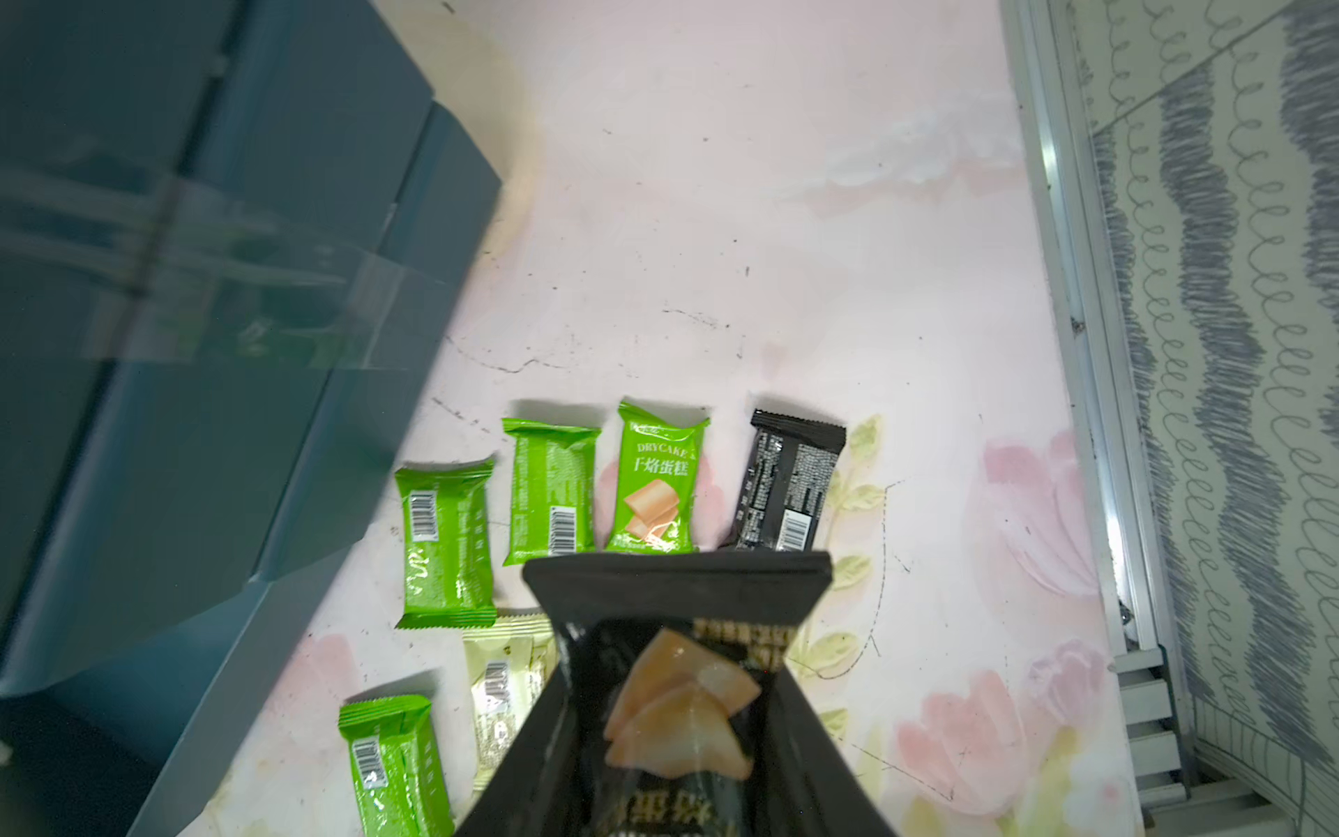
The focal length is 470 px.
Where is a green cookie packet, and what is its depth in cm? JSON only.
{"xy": [448, 565], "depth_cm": 25.0}
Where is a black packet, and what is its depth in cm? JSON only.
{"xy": [797, 446], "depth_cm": 25.2}
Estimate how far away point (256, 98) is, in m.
0.121
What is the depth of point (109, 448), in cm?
12.1
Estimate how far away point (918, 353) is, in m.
0.265
